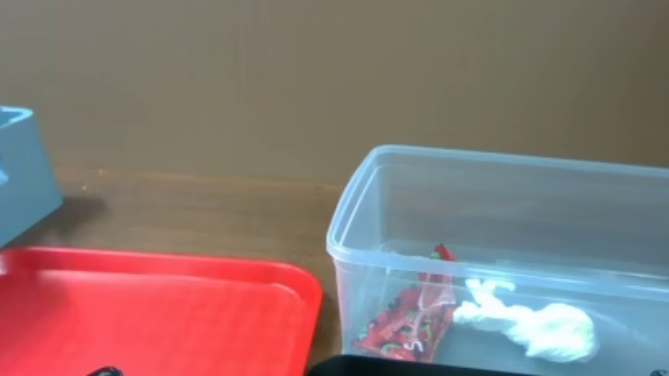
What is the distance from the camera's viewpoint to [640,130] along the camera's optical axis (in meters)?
0.547

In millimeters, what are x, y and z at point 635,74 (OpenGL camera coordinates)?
(312, 118, -525)

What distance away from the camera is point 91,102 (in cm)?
65.9

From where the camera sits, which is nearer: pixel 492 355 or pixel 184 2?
pixel 492 355

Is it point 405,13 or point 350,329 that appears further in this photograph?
point 405,13

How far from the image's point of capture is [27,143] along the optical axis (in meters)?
0.539

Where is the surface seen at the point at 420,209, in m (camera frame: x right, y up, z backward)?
(0.076, -0.019, -0.459)

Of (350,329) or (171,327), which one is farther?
(171,327)

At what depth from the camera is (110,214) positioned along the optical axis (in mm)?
570

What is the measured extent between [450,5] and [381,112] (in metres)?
0.134

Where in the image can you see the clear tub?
[604,284]

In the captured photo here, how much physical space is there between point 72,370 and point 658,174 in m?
0.450

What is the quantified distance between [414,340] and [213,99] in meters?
0.414

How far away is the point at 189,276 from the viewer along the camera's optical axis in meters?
0.457

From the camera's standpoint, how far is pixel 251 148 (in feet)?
2.114

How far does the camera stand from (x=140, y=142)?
0.670 meters

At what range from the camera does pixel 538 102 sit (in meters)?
0.557

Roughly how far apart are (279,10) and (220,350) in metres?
0.357
